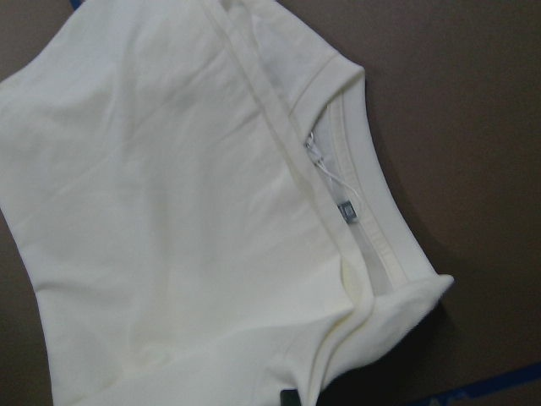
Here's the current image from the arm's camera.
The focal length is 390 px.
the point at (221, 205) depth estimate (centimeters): 31.0
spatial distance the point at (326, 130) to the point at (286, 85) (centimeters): 4.5
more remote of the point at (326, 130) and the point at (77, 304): point at (77, 304)
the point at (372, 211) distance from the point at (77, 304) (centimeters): 27.8
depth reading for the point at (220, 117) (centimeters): 30.5
